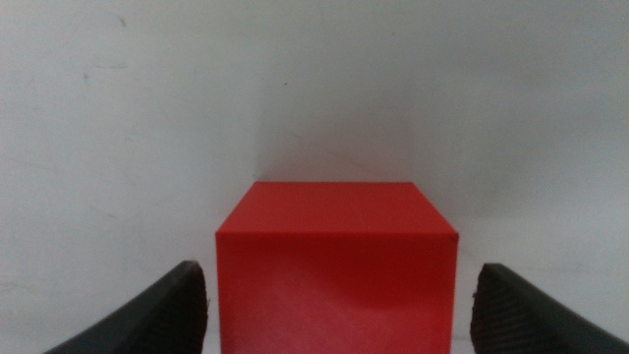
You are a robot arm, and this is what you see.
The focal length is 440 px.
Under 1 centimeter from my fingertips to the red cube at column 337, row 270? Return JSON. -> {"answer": false}
